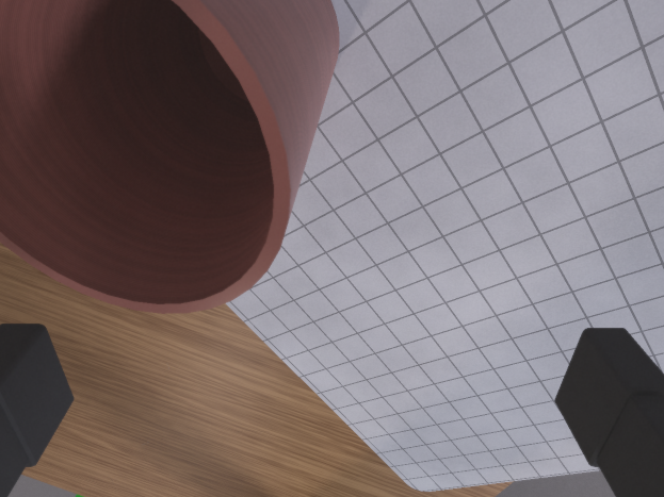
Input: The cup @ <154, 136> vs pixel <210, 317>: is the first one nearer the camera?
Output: Yes.
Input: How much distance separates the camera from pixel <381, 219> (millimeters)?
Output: 200 millimeters.
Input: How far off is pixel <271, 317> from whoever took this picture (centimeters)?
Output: 25.3 centimeters.
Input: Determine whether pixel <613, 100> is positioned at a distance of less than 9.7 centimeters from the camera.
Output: No.
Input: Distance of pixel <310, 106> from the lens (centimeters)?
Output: 9.8 centimeters.
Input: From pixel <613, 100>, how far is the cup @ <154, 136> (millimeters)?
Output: 151 millimeters.
